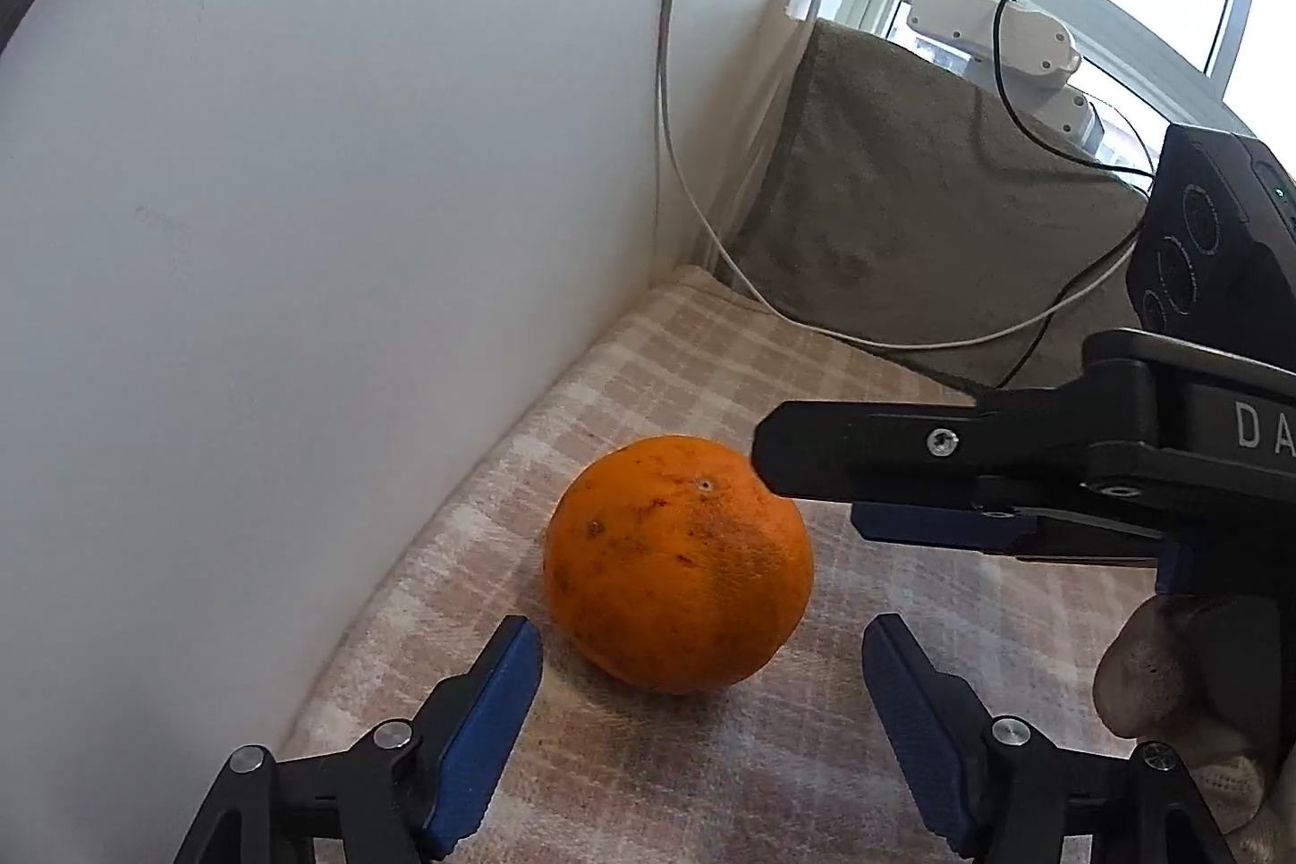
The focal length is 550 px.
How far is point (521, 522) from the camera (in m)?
0.170
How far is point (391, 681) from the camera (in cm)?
11.9
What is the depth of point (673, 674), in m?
0.122
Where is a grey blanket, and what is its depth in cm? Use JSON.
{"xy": [906, 216], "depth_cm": 30.7}
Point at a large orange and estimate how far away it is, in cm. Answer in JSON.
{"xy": [678, 568], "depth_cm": 11.8}
